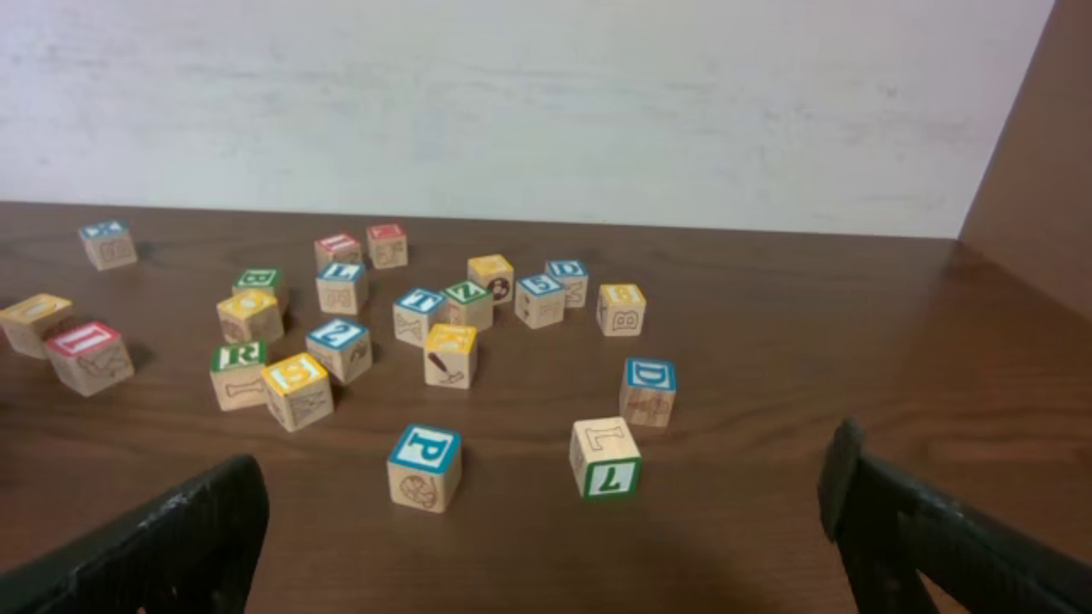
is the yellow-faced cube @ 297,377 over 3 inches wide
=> No.
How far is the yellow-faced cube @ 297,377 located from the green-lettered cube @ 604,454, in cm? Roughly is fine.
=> It comes to 18 centimeters.
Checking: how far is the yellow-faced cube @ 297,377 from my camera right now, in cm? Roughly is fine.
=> Looks like 32 centimeters.
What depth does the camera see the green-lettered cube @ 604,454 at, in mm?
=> Depth: 287 millimeters.
